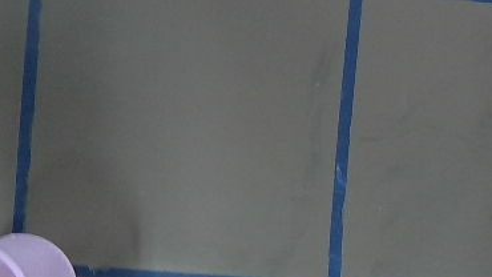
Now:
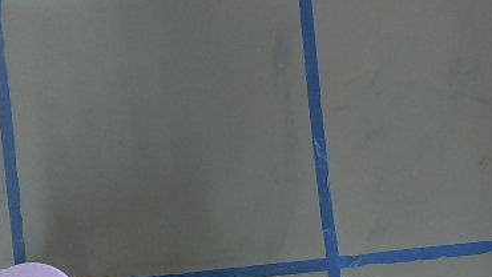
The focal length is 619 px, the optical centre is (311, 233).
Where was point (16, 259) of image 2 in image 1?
[15, 229]
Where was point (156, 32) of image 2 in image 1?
[199, 27]
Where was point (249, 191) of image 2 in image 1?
[264, 202]
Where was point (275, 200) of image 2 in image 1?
[289, 216]
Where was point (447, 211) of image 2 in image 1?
[453, 257]
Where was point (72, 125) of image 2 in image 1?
[96, 103]
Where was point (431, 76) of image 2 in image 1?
[461, 124]
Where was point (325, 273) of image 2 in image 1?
out of view
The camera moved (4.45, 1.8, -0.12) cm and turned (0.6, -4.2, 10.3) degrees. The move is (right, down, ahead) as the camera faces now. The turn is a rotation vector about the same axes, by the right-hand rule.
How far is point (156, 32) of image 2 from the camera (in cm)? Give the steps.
Match in image 1: (199, 27)
Lens distortion: small
Without the rotation = (199, 27) rotated by (-0.6, 4.2, -10.3) degrees = (212, 56)
Disparity in x = 212 - 156 = 56 px
Pixels from centre = 212 - 311 = -99 px
Depth = (focal length × move right - pixels from centre × move ahead) / disparity = (619 × 4.45 - (-99) × (-0.12)) / 56 = (2754.55 - 11.88) / 56 = 2742.67 / 56 = 49.0 cm
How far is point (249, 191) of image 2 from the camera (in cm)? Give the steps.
Match in image 1: (264, 202)
Lens distortion: small
Without the rotation = (264, 202) rotated by (-0.6, 4.2, -10.3) degrees = (305, 213)
Disparity in x = 305 - 249 = 56 px
Pixels from centre = 305 - 311 = -6 px
Depth = (focal length × move right - pixels from centre × move ahead) / disparity = (619 × 4.45 - (-6) × (-0.12)) / 56 = (2754.55 - 0.72) / 56 = 2753.83 / 56 = 49.2 cm
